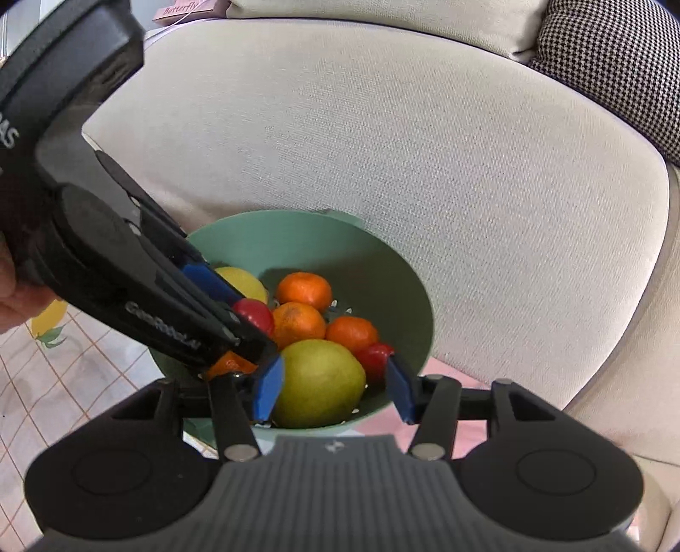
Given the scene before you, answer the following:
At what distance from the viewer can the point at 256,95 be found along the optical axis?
281 mm

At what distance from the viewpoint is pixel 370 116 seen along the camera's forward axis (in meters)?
0.250

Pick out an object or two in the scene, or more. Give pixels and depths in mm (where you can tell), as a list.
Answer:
- houndstooth cushion (616,64)
- tomato (255,314)
- yellow-green apple (319,382): 182 mm

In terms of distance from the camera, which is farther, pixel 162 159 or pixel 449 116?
pixel 162 159

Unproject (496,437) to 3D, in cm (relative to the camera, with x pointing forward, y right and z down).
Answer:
(5.7, 3.4, 3.3)

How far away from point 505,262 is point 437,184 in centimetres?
8.6

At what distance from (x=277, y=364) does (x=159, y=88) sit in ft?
1.430

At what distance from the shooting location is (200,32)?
30.4cm

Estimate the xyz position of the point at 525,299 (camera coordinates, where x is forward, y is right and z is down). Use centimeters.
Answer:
(24.3, 16.1, 1.1)

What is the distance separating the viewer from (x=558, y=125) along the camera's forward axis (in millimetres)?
198

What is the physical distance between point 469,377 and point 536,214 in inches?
6.52

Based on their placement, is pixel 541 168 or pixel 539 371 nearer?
pixel 541 168

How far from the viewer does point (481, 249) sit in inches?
9.67

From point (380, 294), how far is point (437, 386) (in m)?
0.171

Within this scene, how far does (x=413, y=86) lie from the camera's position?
0.232 m

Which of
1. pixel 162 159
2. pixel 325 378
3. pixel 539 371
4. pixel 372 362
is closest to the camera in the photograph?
pixel 325 378

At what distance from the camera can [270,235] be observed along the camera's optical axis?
27.4 cm

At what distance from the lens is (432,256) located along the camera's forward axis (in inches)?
10.37
